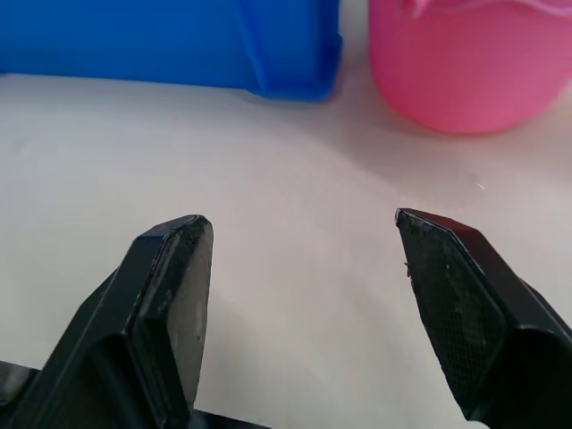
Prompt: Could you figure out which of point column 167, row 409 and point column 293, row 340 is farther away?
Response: Point column 293, row 340 is farther.

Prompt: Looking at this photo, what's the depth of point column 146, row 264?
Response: Point column 146, row 264 sits about 2.5 inches away.

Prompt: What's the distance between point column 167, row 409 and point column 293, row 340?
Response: I get 3.6 inches.

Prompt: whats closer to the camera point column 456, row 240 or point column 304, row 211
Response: Point column 456, row 240 is nearer the lens.

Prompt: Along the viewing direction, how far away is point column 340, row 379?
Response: Roughly 5.3 inches from the viewpoint.

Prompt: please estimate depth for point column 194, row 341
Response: It's roughly 2.9 inches from the lens.

